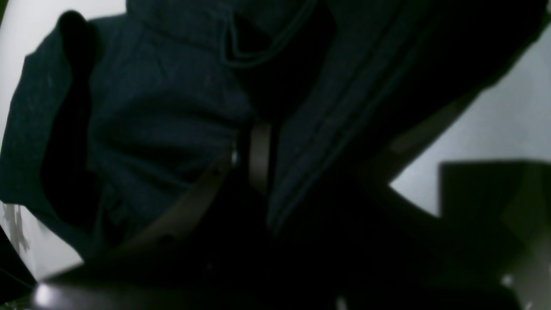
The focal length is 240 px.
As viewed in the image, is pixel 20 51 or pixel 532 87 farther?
pixel 20 51

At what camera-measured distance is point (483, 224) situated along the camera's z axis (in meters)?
0.085

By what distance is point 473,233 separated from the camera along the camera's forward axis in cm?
8.6

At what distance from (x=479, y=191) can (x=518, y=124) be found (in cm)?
2.7

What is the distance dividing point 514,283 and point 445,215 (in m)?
0.030

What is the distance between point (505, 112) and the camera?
0.084 meters

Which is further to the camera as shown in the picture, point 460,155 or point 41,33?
point 41,33

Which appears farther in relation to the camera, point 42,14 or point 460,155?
point 42,14

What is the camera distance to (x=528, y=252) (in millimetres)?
79

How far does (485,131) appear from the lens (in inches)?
3.41

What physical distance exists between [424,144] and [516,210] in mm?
36

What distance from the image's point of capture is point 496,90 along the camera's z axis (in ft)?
0.269

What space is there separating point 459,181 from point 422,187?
1.2 cm

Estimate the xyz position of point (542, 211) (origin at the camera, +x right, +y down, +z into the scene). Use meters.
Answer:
(0.089, 0.019, 0.077)

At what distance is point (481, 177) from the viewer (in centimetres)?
8.6

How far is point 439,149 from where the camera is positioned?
3.55 inches

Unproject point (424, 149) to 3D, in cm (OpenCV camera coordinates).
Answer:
(5.8, -0.2, 9.2)

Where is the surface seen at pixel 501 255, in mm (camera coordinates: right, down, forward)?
(80, 36, 82)

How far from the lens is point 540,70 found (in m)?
0.078

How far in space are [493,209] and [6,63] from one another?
2.089ft

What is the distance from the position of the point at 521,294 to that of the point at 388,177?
0.058 metres
